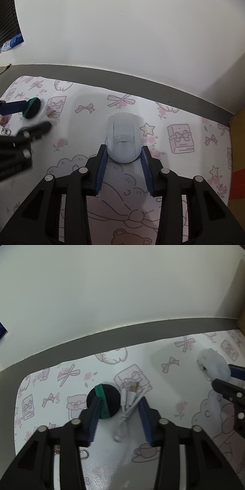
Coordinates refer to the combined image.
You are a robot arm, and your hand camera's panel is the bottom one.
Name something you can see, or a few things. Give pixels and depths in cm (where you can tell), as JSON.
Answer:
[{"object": "folded white cable", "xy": [130, 401]}, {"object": "black puff", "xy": [105, 401], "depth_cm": 12.1}]

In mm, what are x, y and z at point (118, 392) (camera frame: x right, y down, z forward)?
(-4, 28, 129)

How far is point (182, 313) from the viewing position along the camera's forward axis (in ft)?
0.61

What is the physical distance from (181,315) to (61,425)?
0.28m

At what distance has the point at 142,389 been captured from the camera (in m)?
0.14

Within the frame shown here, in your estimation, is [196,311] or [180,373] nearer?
[180,373]

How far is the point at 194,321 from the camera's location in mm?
187

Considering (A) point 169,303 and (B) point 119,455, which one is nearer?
(B) point 119,455

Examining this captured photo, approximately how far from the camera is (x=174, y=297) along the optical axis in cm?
15.7

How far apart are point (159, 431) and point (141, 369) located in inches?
3.52

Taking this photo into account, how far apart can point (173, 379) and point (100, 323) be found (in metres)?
0.15

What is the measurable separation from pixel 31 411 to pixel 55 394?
62 mm

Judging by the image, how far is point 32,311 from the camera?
0.420 feet

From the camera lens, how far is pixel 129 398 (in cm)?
12.8

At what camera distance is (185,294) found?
150 mm

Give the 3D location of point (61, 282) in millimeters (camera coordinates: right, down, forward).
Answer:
(-83, -117, 109)

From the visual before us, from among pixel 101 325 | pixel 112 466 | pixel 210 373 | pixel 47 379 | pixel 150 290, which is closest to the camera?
pixel 112 466

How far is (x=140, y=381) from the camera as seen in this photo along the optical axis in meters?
0.14
